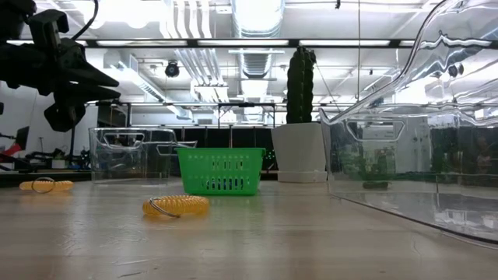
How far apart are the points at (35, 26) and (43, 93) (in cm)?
10.7
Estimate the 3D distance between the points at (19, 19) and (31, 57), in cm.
7.1
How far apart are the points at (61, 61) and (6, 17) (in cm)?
11.0
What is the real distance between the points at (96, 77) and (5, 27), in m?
0.144
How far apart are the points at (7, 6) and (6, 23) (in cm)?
2.4
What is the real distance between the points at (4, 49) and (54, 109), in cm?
10.0
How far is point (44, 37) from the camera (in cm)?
32.3
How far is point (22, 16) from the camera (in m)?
0.382
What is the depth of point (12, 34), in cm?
38.5
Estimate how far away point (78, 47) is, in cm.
42.5
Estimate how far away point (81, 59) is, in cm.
39.2
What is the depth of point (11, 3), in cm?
36.7
